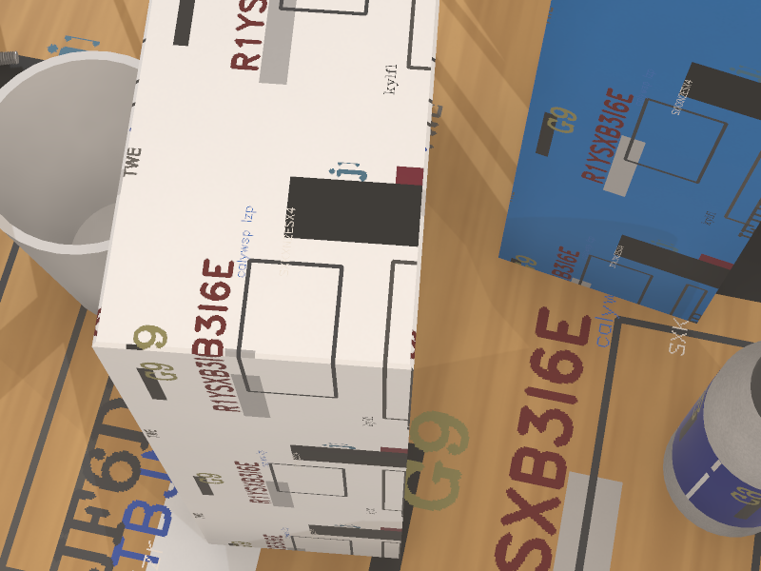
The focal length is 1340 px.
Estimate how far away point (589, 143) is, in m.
0.378
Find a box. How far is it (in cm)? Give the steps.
Pixel: (275, 263)
Edge pixels: (107, 257), (420, 279)
Size in pixels = sqrt((420 - 107)^2 + (279 - 257)^2) = 314 px
Real size ≈ 6.1 cm
Depth = focal length * real size / size in pixels = 1340 * 6.1 / 314 = 26.0 cm
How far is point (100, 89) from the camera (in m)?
0.420
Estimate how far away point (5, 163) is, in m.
0.413
